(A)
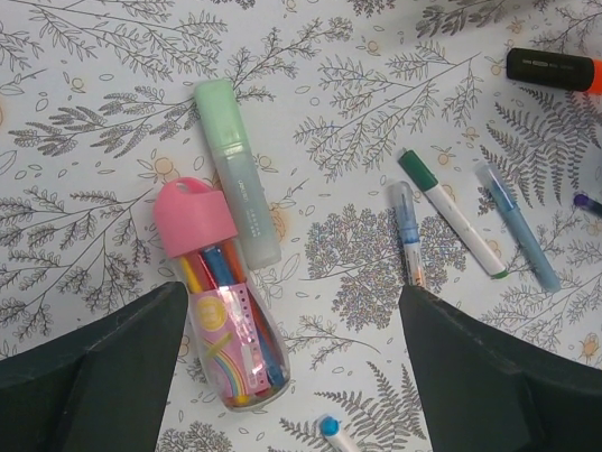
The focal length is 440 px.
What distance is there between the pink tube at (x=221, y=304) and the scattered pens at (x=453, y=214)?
7.3in
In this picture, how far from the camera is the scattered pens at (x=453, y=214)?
12.7in
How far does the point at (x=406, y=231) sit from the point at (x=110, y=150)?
7.9in
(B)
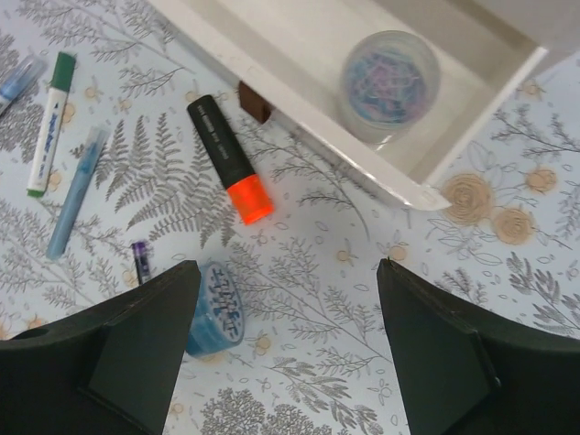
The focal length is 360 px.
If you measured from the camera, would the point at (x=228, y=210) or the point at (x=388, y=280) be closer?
the point at (x=388, y=280)
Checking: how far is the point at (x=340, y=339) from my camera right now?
11.4in
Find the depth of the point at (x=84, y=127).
11.9in
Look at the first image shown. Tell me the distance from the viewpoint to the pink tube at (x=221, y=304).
9.3in
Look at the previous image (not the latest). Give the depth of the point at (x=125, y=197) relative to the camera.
10.4in
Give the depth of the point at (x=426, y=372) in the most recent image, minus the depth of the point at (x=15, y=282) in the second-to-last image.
-5.9in
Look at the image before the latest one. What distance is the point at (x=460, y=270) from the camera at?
13.2in
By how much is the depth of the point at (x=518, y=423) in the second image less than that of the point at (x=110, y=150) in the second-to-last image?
7.9in
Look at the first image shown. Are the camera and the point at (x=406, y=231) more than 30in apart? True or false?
false
